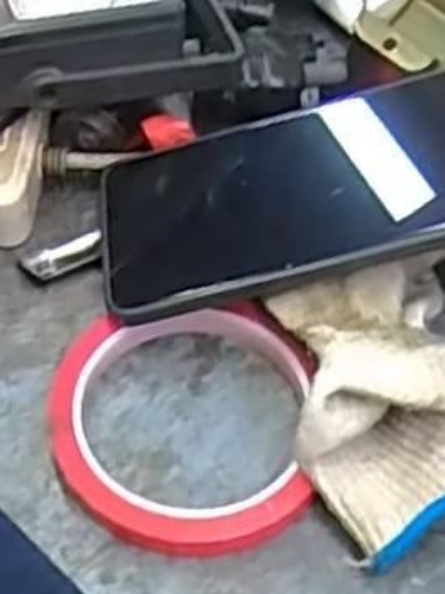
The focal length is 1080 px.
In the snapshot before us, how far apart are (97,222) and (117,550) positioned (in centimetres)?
14.0

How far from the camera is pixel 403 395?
33.9 centimetres

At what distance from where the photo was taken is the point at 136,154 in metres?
0.43

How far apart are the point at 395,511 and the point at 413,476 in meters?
0.01

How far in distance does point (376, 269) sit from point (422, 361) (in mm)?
47

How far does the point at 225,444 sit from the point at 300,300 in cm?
5.7

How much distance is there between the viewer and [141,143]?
0.44m

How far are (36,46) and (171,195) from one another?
81mm

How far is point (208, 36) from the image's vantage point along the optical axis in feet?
1.56

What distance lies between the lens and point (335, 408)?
339 mm

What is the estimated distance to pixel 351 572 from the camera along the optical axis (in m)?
0.35

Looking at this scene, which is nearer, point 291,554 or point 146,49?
point 291,554

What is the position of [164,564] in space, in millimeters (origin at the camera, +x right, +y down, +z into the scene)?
(-19, 87, 354)

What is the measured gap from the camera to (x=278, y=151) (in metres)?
0.42

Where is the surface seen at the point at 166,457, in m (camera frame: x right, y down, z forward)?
(-0.020, 0.056, 0.377)

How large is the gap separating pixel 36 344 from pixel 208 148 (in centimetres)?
10.3

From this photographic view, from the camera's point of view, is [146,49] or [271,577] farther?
[146,49]

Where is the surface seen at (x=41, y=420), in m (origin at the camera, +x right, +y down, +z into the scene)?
(-0.064, 0.044, 0.383)

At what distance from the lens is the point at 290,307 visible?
1.259 ft

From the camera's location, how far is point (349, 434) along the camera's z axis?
34.2cm
